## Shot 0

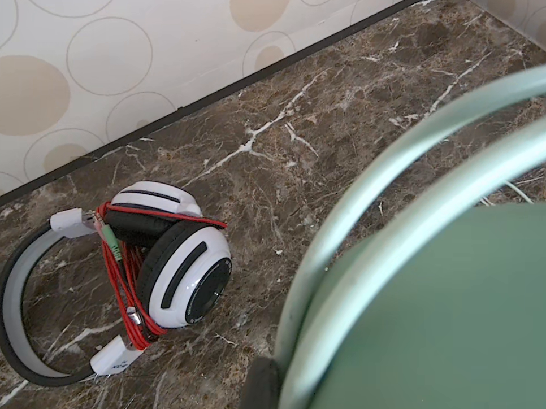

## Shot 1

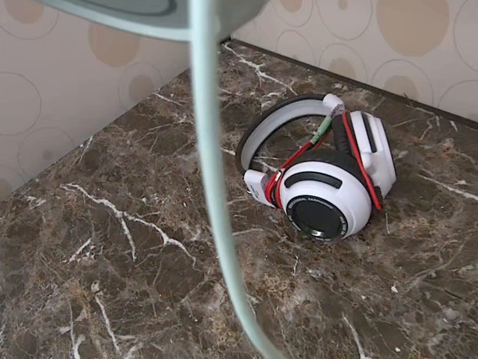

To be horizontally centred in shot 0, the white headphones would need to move right.
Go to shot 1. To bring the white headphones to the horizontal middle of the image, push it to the left.
